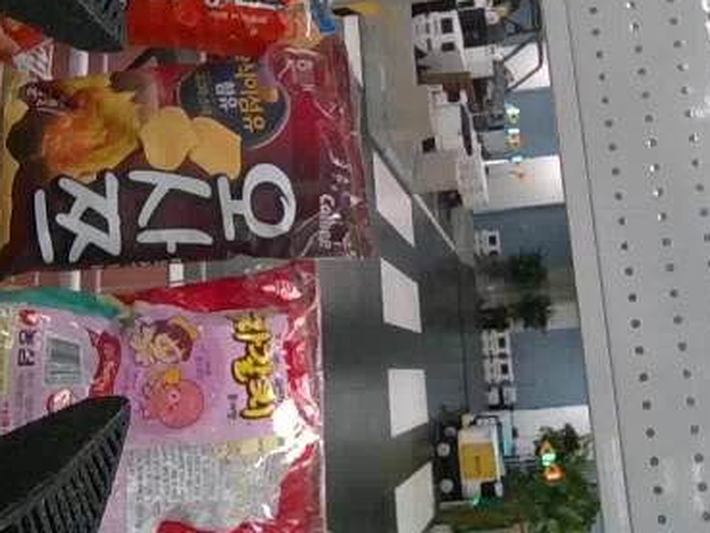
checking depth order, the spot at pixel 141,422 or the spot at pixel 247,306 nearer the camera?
The spot at pixel 141,422
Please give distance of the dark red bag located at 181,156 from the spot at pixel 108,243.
2.6 inches
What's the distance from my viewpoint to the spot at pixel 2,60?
19.3 inches
